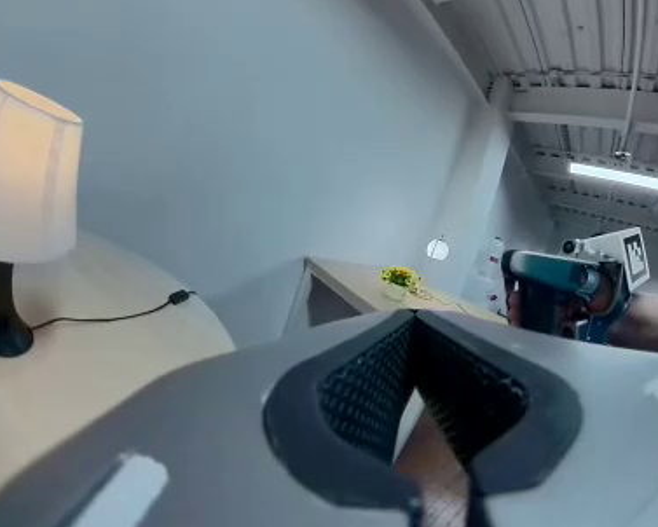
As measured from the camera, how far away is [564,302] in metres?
0.216

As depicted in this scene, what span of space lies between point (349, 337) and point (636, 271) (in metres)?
0.336

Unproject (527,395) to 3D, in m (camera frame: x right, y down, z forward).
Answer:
(0.044, 0.036, 0.052)

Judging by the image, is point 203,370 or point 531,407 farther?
point 203,370

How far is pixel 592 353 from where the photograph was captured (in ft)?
0.181

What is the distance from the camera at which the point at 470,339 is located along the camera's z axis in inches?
3.16

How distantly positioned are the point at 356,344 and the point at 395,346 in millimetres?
19

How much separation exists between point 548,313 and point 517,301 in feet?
0.125

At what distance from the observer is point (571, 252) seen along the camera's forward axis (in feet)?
0.785

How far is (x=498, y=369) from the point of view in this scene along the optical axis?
0.063 meters

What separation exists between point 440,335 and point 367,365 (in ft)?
0.091

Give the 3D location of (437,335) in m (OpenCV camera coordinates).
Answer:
(0.038, 0.028, 0.092)

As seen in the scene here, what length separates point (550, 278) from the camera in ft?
0.666

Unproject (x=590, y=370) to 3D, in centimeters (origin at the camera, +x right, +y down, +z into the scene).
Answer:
(6.6, 3.5, 5.0)

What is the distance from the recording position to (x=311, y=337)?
0.317ft

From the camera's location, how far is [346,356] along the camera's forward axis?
82mm

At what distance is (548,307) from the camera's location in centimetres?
22.6

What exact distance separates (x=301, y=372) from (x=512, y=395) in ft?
0.184

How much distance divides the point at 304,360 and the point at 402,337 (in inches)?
1.59
